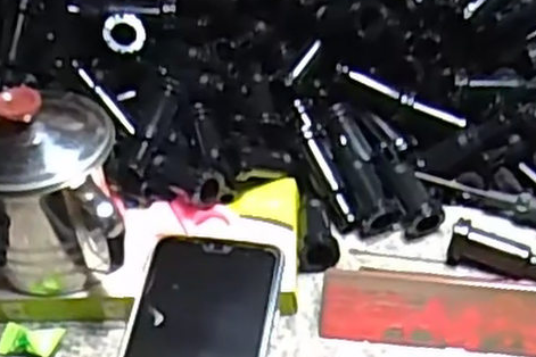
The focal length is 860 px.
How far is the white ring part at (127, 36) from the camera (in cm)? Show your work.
Endpoints: (101, 33), (146, 33)
True size ≈ 2.8 cm
Size in the image = 146 − 101 = 45 px
Depth = focal length × true size / size in the image = 860 × 2.8 / 45 = 53.5 cm
